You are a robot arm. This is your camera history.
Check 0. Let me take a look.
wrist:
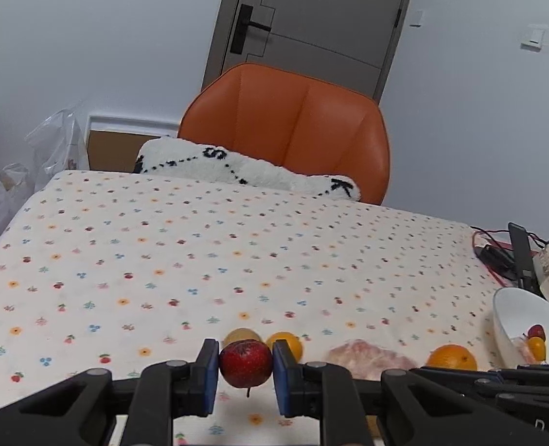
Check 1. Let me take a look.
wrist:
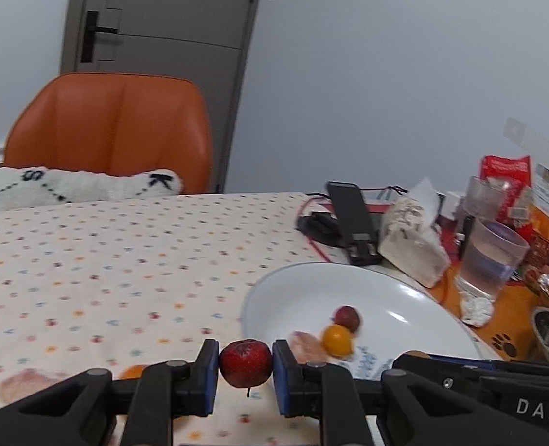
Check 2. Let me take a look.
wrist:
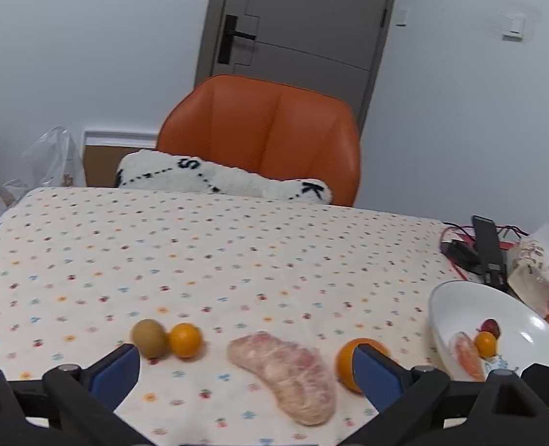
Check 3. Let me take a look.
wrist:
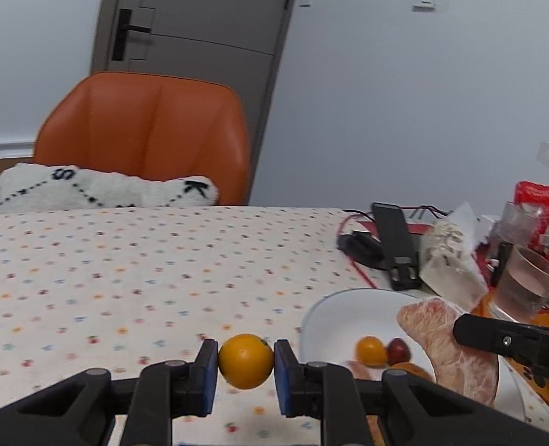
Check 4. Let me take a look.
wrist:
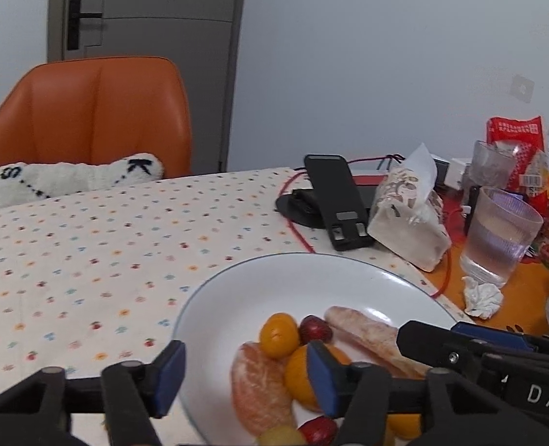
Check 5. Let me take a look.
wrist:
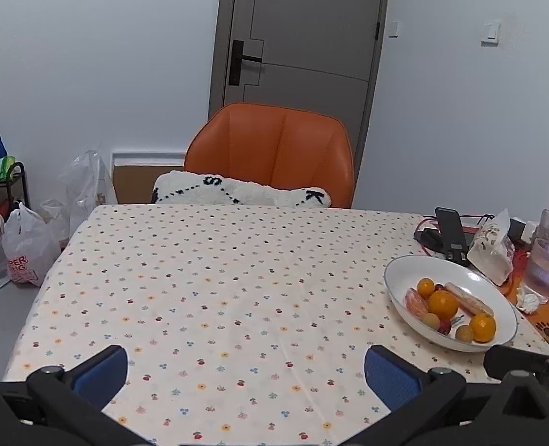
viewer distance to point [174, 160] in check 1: 712 millimetres
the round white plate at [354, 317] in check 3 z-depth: 304 millimetres
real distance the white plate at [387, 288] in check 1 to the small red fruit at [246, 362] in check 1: 237 millimetres
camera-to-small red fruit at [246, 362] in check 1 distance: 134 millimetres
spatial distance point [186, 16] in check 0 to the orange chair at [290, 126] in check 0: 948 millimetres
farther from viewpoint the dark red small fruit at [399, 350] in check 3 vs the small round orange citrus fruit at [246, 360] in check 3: The dark red small fruit
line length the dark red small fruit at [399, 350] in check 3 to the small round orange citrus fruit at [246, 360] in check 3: 190 millimetres
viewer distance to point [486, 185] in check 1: 561 millimetres
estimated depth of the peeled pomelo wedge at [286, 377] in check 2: 226 millimetres
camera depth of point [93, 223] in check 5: 555 millimetres
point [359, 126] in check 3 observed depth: 1255 millimetres
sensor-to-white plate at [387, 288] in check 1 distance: 337 millimetres
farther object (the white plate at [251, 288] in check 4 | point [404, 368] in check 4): The white plate at [251, 288] in check 4
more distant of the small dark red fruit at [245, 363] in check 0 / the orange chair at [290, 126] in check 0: The orange chair
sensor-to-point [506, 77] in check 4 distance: 643 millimetres
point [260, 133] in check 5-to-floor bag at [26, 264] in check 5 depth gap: 283 millimetres
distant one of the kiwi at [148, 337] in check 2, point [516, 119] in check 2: Point [516, 119] in check 2
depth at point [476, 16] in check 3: 793 millimetres
